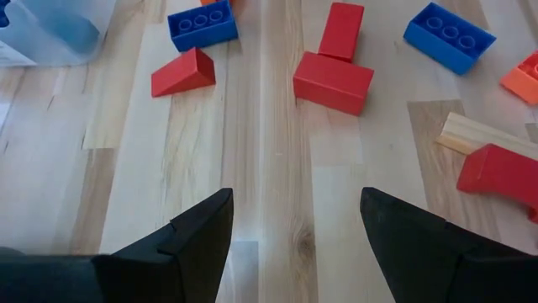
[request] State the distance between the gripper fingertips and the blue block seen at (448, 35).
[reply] The gap from the gripper tips to the blue block seen at (448, 35) is around 0.235 m.
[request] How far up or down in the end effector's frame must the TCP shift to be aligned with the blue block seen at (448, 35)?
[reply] In the end effector's frame, the vertical correction needed to align with the blue block seen at (448, 35) is 0.073 m up.
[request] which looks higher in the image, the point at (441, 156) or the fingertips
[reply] In the image, the point at (441, 156) appears higher than the fingertips.
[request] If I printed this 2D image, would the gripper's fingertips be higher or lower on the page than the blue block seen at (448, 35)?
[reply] The gripper's fingertips are lower in the 2D image.
